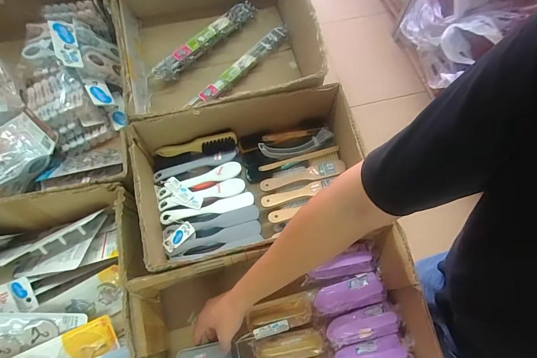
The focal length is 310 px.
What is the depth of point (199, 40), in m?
0.782
